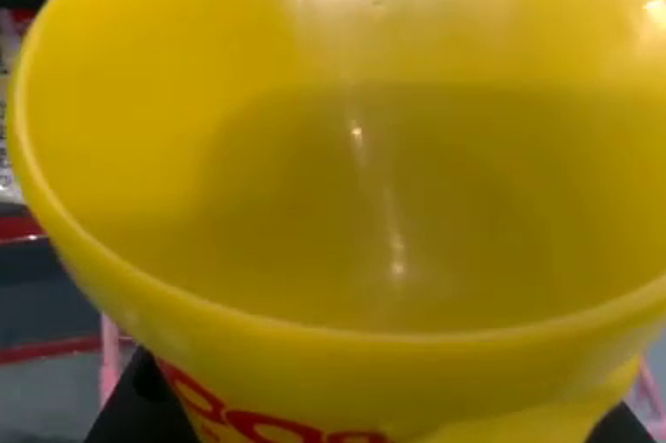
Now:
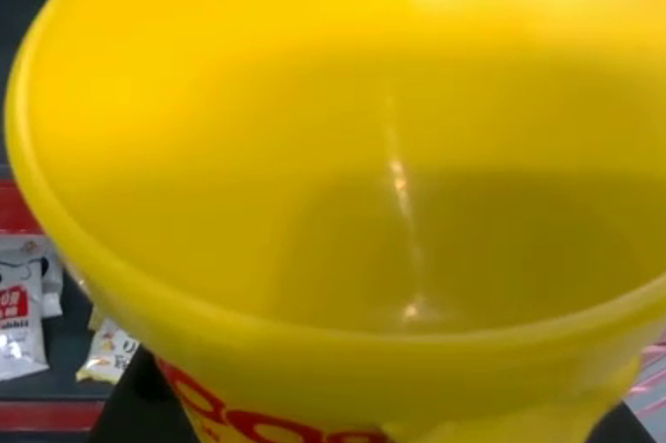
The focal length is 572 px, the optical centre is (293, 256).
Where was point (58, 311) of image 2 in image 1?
out of view
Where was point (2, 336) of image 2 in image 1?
out of view
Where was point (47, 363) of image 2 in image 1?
out of view
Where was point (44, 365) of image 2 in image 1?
out of view
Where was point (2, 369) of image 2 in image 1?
out of view
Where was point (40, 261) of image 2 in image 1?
out of view
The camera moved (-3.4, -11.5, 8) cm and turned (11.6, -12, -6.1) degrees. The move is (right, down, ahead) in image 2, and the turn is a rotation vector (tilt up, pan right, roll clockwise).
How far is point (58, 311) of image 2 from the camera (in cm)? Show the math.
Same point in image 1: out of view, so can't triangulate
Depth ~ 75.3 cm
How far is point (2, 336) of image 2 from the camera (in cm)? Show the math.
Same point in image 1: out of view, so can't triangulate
Depth ~ 71.9 cm
